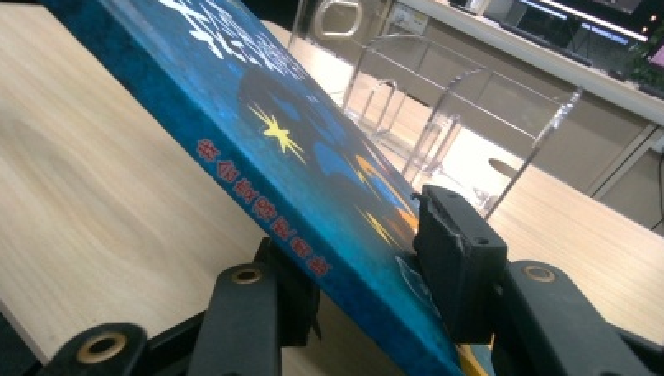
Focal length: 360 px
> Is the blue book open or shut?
The blue book is shut.
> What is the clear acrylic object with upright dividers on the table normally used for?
It is normally used for holding items such as books or papers upright and separated.
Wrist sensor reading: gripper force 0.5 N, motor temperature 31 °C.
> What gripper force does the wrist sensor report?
0.5 N
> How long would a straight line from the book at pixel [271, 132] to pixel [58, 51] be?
Close to 40.6 cm.
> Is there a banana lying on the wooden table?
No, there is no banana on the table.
